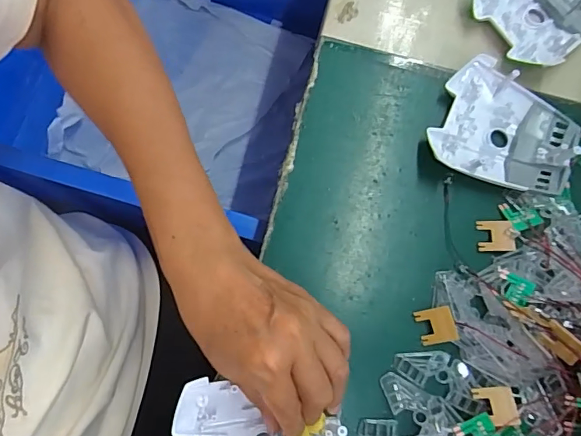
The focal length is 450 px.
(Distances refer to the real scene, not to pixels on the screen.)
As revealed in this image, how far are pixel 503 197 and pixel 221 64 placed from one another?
1.927 feet

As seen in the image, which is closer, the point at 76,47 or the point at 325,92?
the point at 76,47

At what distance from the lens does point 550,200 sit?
0.363 meters

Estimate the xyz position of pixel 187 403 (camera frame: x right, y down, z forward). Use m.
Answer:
(-0.068, 0.122, 0.297)

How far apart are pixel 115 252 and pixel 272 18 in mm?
583

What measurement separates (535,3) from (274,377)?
15.52 inches

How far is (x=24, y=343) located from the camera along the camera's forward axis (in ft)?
1.036

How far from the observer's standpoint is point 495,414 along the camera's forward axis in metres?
0.311

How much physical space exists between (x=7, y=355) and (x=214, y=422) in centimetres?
14.8

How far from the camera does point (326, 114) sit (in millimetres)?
383

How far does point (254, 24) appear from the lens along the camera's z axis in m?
0.819

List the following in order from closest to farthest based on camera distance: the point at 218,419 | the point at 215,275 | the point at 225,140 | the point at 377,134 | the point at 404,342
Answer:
the point at 215,275
the point at 218,419
the point at 404,342
the point at 377,134
the point at 225,140

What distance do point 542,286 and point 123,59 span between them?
0.332 meters

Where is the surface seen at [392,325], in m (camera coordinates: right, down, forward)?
(0.076, 0.080, 0.343)

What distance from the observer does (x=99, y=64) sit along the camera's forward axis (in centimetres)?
28.0

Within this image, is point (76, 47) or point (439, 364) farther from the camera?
point (439, 364)

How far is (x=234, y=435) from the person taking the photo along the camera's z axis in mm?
307

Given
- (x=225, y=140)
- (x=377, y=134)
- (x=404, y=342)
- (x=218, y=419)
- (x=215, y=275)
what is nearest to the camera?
(x=215, y=275)

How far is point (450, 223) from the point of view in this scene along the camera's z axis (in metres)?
0.366

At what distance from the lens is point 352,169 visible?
0.371 m

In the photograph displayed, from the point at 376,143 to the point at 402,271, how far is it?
0.107 m

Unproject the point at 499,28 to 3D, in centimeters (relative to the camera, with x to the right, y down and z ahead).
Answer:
(17.9, -16.3, 40.0)
